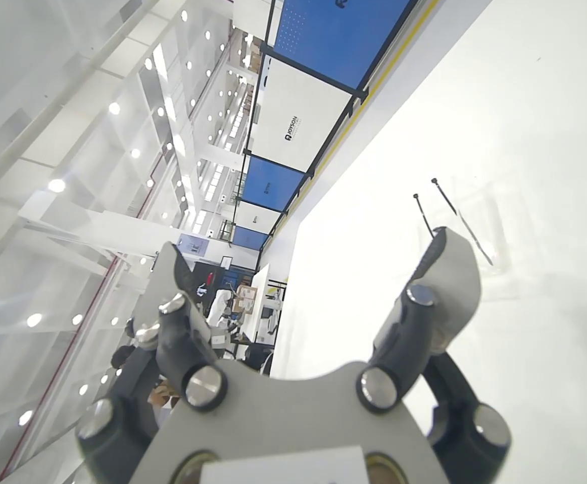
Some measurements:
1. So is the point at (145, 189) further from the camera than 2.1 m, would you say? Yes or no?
Yes
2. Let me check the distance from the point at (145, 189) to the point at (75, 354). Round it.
3.5 m
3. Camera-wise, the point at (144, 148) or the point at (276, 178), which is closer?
The point at (276, 178)
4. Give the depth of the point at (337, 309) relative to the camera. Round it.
0.5 m
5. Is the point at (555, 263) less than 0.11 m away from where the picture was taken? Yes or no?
No
